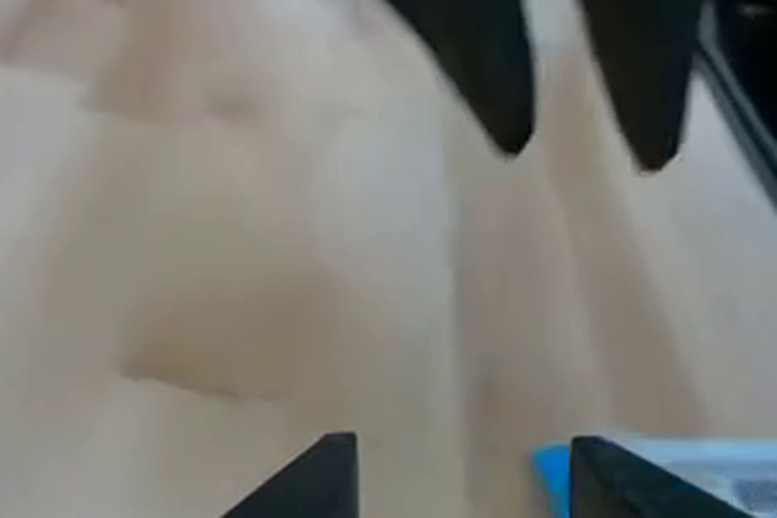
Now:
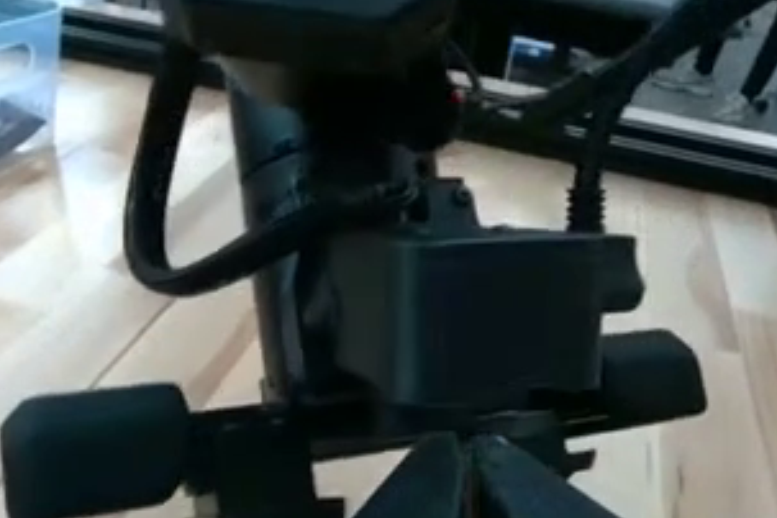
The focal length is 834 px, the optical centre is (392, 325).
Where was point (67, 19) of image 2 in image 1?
out of view
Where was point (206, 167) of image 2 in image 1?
out of view
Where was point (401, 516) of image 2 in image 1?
on the gripper
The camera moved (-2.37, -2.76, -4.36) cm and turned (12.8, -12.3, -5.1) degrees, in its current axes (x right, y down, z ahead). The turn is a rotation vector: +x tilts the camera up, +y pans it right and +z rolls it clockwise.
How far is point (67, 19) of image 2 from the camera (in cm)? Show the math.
In image 1: out of view, so can't triangulate
Estimated depth ≈ 69.2 cm
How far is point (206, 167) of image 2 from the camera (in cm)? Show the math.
In image 1: out of view, so can't triangulate
Estimated depth ≈ 50.7 cm
